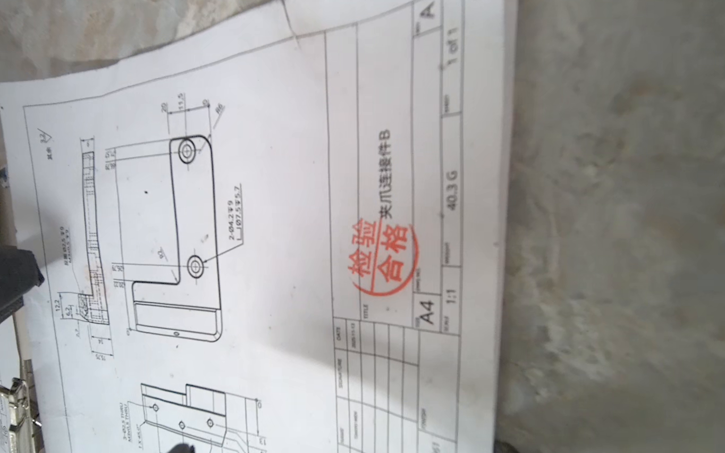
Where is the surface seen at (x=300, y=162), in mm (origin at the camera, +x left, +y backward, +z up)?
(20, -116, 18)

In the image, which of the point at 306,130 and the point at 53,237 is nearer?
the point at 306,130

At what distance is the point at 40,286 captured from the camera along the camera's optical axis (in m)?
0.185

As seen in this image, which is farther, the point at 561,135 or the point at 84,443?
the point at 84,443

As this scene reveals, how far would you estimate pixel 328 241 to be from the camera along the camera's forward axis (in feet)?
0.368

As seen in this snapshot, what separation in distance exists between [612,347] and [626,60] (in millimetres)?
59

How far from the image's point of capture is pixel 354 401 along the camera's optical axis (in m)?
0.111

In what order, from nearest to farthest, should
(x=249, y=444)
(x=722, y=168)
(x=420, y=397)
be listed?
(x=722, y=168)
(x=420, y=397)
(x=249, y=444)

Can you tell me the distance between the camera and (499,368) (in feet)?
0.309

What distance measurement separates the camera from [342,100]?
10.9 cm

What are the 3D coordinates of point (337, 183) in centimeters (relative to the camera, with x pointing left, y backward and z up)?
(0.8, -11.0, 1.2)

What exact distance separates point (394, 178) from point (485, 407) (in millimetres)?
63

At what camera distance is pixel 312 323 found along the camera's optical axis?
0.116m

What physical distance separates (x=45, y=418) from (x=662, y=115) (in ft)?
1.000

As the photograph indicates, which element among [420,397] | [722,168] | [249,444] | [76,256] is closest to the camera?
[722,168]

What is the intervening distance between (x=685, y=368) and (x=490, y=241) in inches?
1.84

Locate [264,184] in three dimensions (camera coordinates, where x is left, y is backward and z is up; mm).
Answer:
(34, -122, 13)

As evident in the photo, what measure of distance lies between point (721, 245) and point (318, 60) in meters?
0.106

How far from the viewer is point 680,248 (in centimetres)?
8.0

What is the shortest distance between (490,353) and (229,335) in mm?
92

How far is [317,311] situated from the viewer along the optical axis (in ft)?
0.376

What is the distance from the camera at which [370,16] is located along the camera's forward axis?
0.343ft

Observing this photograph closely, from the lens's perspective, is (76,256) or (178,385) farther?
(76,256)
